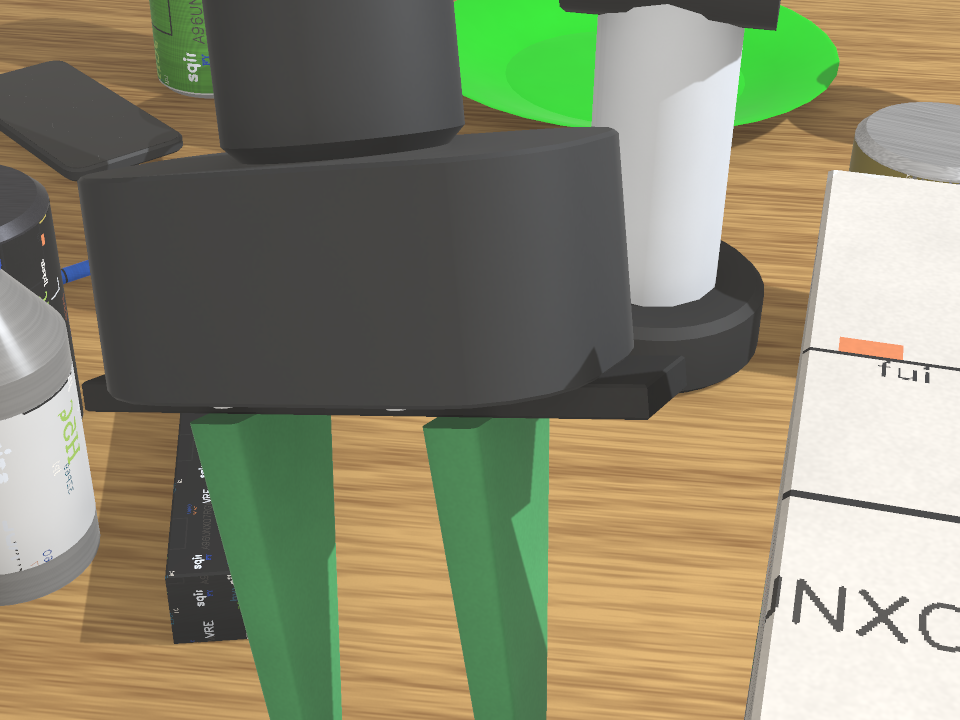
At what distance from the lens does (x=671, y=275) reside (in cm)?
66.0

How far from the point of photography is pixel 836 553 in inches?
6.28

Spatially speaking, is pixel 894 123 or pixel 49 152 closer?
pixel 894 123

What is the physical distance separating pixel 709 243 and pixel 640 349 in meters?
0.056

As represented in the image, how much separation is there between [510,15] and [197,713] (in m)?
0.632

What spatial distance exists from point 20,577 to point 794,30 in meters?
0.647

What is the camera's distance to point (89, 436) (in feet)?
2.104

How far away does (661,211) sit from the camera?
642mm

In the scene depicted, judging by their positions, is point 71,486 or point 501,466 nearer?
point 501,466

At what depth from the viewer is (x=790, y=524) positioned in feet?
0.536

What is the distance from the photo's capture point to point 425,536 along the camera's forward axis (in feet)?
1.933

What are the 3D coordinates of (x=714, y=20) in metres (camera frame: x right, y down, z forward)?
(0.093, -0.134, 0.597)

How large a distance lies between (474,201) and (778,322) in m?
0.513

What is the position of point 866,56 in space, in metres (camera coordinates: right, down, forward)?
(0.257, -0.202, 1.007)

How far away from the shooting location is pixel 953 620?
0.496 ft

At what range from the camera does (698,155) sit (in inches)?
24.84

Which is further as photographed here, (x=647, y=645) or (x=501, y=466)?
(x=647, y=645)
